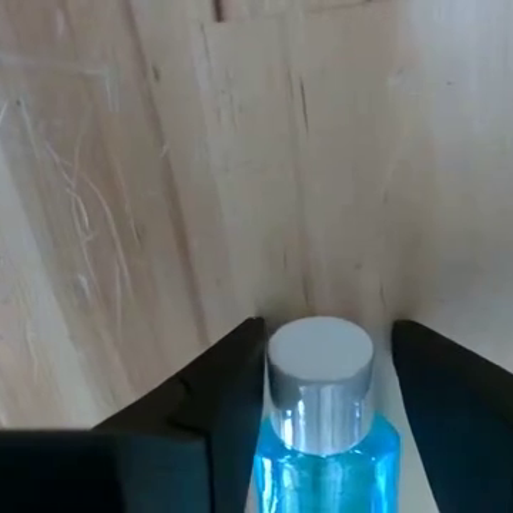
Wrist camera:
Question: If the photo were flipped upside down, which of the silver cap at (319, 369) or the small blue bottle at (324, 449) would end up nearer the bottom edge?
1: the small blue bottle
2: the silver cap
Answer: 2

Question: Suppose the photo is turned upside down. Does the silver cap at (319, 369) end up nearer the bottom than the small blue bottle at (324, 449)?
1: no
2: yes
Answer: 2

